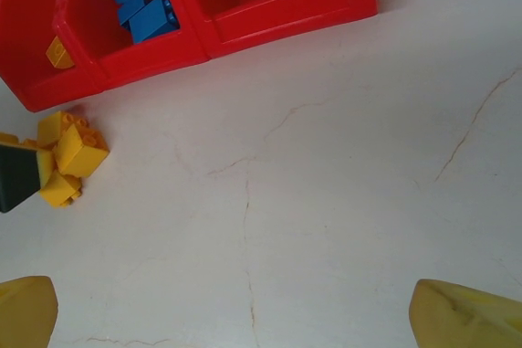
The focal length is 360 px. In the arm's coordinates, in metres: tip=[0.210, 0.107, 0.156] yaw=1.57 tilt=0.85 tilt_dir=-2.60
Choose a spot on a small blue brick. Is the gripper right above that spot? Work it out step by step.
Small blue brick: pixel (135, 3)
Spot straight below the gripper: (354, 272)
Error right in the picture ≈ -0.168 m
Error up in the picture ≈ 0.229 m
Picture right, in the arm's axes = (cos(yaw), sin(yaw)) = (cos(1.57), sin(1.57)) = (0.001, 1.000)
Picture up, in the arm's axes = (-sin(yaw), cos(yaw)) = (-1.000, 0.001)
Move = error right × picture right + error up × picture up = -0.168 × (0.001, 1.000) + 0.229 × (-1.000, 0.001) = (-0.229, -0.168) m
Target = tip + move = (0.210, 0.107) + (-0.229, -0.168) = (-0.019, -0.061) m
Length of the move = √((-0.229)² + (-0.168)²) = 0.284 m
Lined up (within 0.02 m)? 0.284 ≥ 0.02, so no
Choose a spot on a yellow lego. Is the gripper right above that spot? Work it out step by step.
Yellow lego: pixel (80, 151)
Spot straight below the gripper: (354, 272)
Error right in the picture ≈ -0.231 m
Error up in the picture ≈ 0.101 m
Picture right, in the arm's axes = (cos(yaw), sin(yaw)) = (cos(1.57), sin(1.57)) = (0.001, 1.000)
Picture up, in the arm's axes = (-sin(yaw), cos(yaw)) = (-1.000, 0.001)
Move = error right × picture right + error up × picture up = -0.231 × (0.001, 1.000) + 0.101 × (-1.000, 0.001) = (-0.101, -0.231) m
Target = tip + move = (0.210, 0.107) + (-0.101, -0.231) = (0.109, -0.124) m
Length of the move = √((-0.101)² + (-0.231)²) = 0.252 m
Lined up (within 0.02 m)? 0.252 ≥ 0.02, so no
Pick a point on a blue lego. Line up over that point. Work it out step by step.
Blue lego: pixel (155, 20)
Spot straight below the gripper: (354, 272)
Error right in the picture ≈ -0.142 m
Error up in the picture ≈ 0.203 m
Picture right, in the arm's axes = (cos(yaw), sin(yaw)) = (cos(1.57), sin(1.57)) = (0.001, 1.000)
Picture up, in the arm's axes = (-sin(yaw), cos(yaw)) = (-1.000, 0.001)
Move = error right × picture right + error up × picture up = -0.142 × (0.001, 1.000) + 0.203 × (-1.000, 0.001) = (-0.203, -0.142) m
Target = tip + move = (0.210, 0.107) + (-0.203, -0.142) = (0.007, -0.035) m
Length of the move = √((-0.203)² + (-0.142)²) = 0.248 m
Lined up before the move (within 0.02 m)? 0.248 ≥ 0.02, so no
